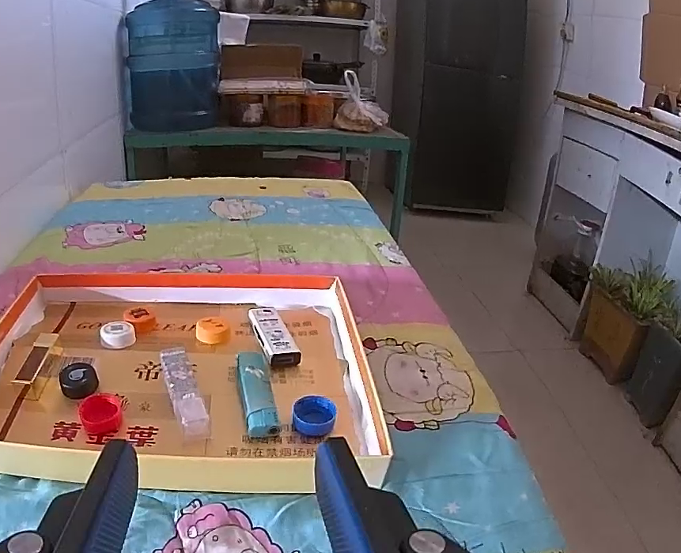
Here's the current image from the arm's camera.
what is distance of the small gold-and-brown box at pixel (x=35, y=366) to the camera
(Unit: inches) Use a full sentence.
Measured from the camera, the small gold-and-brown box at pixel (x=35, y=366) is 12.2 inches away.
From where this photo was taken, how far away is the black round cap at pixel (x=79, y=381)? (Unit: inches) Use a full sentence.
The picture puts the black round cap at pixel (x=79, y=381) at a depth of 12.4 inches.
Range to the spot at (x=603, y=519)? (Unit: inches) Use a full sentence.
From the lens, the spot at (x=603, y=519) is about 34.4 inches away.
